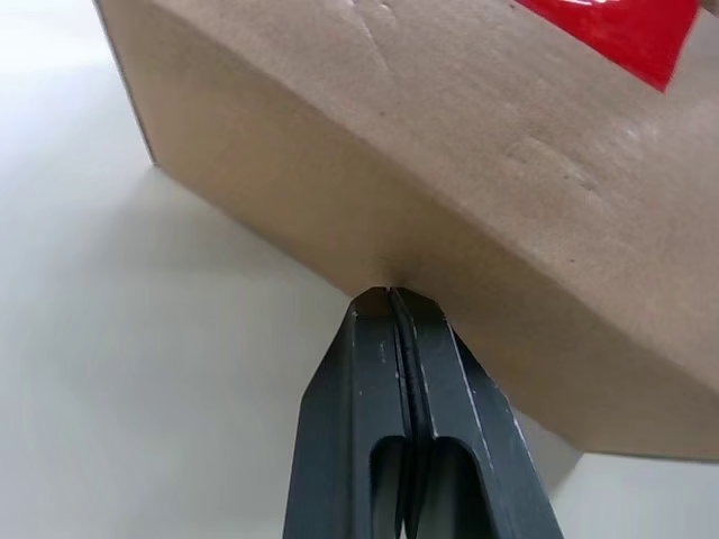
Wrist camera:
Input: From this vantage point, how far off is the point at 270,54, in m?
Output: 0.069 m
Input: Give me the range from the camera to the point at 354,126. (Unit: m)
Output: 0.068 m
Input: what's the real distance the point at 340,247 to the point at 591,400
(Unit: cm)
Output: 5.9 cm
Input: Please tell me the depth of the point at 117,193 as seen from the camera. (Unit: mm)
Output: 112 mm
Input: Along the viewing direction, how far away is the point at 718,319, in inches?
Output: 2.9 in
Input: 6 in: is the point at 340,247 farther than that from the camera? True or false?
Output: false
